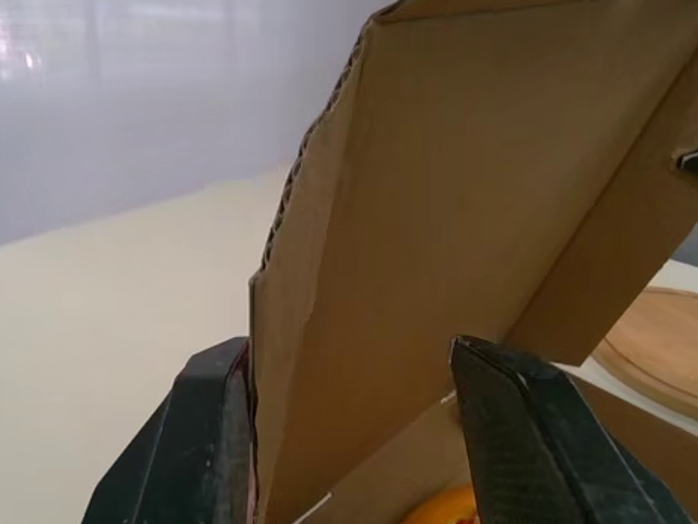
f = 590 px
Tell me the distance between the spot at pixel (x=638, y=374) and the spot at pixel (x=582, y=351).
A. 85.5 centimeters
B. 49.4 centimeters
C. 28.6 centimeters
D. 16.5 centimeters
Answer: D
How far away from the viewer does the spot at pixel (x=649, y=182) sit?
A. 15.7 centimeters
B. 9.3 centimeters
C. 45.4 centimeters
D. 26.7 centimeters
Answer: D
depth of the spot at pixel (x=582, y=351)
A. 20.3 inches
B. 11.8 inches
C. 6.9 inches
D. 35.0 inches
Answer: B
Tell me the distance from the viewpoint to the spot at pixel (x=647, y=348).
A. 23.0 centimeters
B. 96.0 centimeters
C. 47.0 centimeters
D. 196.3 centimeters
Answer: C
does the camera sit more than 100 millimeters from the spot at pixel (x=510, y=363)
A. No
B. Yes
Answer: A
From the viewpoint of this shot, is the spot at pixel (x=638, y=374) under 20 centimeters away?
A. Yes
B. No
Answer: B
